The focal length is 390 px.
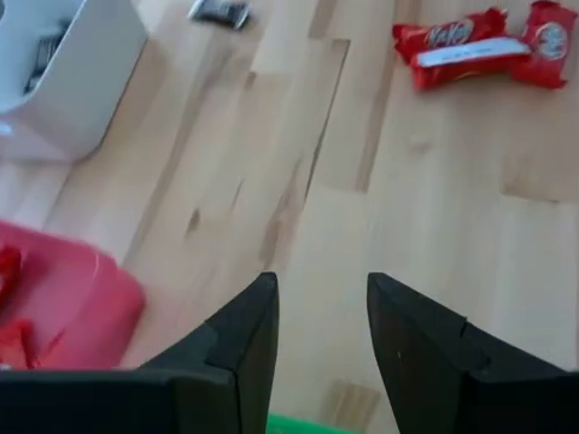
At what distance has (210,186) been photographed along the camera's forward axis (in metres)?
0.32

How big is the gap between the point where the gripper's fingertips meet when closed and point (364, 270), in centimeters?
15.5

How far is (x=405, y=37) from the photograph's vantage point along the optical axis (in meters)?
0.31

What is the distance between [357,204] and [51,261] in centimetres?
24.9

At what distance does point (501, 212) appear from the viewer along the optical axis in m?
0.26

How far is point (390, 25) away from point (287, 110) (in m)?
0.12

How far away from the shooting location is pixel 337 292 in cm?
25.6

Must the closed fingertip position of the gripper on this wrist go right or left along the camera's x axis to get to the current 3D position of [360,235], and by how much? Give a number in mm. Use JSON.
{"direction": "right", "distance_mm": 39}

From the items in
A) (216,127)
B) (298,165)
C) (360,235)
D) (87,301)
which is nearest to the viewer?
(87,301)

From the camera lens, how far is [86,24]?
1.086ft

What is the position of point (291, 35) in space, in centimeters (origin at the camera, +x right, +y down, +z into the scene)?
(0.2, -17.3, 37.3)

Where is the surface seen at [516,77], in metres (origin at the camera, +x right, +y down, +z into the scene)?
(0.171, -0.105, 0.292)

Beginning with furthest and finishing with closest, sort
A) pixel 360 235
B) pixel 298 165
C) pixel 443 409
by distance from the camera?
1. pixel 298 165
2. pixel 360 235
3. pixel 443 409

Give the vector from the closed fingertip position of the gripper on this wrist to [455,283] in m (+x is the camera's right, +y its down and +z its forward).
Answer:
(0.093, 0.022, 0.133)

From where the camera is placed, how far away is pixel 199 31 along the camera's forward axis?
40.7 centimetres

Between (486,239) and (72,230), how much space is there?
0.32 metres

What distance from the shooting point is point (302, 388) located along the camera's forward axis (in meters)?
0.23

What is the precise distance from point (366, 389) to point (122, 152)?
0.935ft

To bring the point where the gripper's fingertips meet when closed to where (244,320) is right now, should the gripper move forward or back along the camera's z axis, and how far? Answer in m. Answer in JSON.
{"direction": "back", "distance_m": 0.034}

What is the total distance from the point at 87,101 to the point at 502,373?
375mm

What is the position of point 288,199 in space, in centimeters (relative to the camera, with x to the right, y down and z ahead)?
(-0.1, -1.3, 29.5)

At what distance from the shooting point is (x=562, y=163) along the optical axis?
0.26 metres

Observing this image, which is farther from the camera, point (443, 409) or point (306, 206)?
point (306, 206)

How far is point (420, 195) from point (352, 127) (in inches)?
3.13

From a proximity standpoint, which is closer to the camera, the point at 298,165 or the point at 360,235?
the point at 360,235

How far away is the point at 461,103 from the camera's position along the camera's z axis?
0.30 meters
